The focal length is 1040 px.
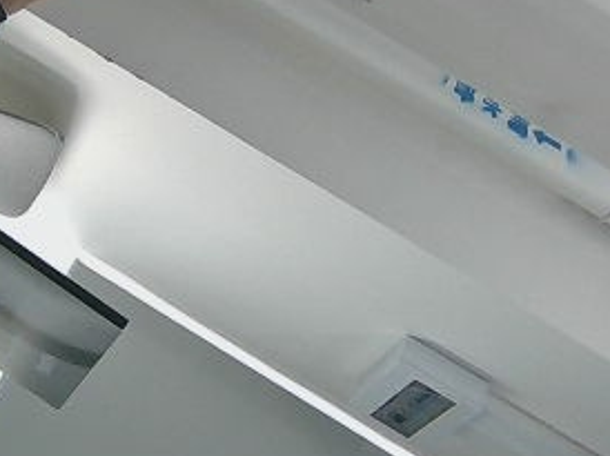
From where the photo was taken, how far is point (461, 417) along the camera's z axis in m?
2.732

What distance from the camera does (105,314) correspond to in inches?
39.69

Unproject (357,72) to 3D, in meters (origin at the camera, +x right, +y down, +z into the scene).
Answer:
(0.128, -0.384, 2.575)

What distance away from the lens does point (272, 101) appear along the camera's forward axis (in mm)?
2482

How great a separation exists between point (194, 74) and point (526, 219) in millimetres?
878

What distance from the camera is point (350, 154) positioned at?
2.498m

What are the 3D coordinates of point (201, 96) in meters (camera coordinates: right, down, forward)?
(-0.241, -0.308, 2.411)

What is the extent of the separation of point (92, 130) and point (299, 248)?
594 millimetres

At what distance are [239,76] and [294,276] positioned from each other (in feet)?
1.800

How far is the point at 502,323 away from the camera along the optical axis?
255.5 centimetres

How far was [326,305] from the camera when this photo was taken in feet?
8.949

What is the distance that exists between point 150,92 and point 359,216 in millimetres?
566

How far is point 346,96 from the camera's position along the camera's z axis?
8.436ft

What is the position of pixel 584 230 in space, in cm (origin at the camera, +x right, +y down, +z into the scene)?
(67.8, 0.2, 267.6)

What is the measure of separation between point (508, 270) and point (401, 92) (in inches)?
19.33

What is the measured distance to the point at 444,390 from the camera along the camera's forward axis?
8.791 feet

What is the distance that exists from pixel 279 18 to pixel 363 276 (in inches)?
26.22

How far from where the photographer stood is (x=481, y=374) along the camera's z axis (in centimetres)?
271.5
